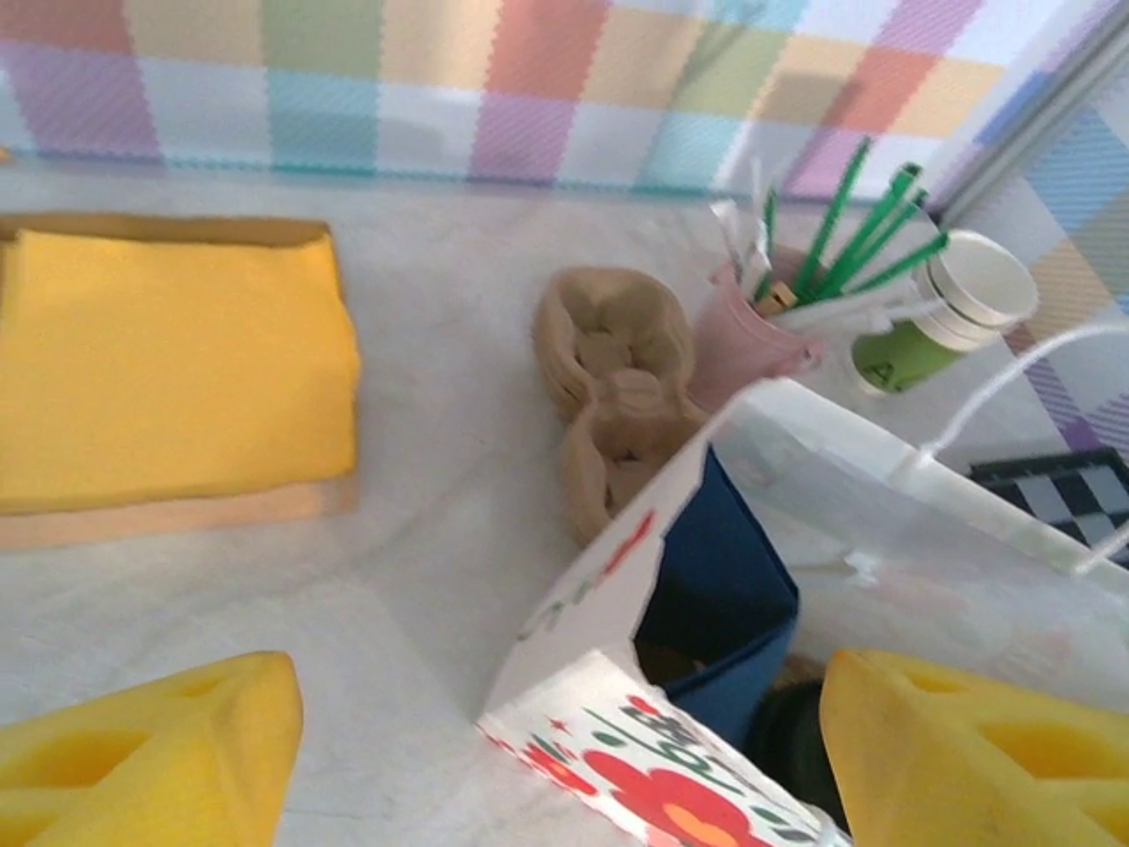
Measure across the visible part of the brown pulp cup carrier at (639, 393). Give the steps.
Actual size ≈ 9.2 cm
Edges: (557, 410), (687, 384)
Size in pixels = sqrt((687 - 557)^2 + (410 - 384)^2) = 133 px
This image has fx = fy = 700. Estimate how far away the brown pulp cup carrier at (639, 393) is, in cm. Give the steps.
Distance = focal length * actual size / size in pixels = 700 * 9.2 / 133 = 48.4 cm
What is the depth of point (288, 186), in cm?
60.0
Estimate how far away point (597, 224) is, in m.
0.662
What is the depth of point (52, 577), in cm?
39.4
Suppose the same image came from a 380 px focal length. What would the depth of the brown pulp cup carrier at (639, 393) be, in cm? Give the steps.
Distance = focal length * actual size / size in pixels = 380 * 9.2 / 133 = 26.3 cm
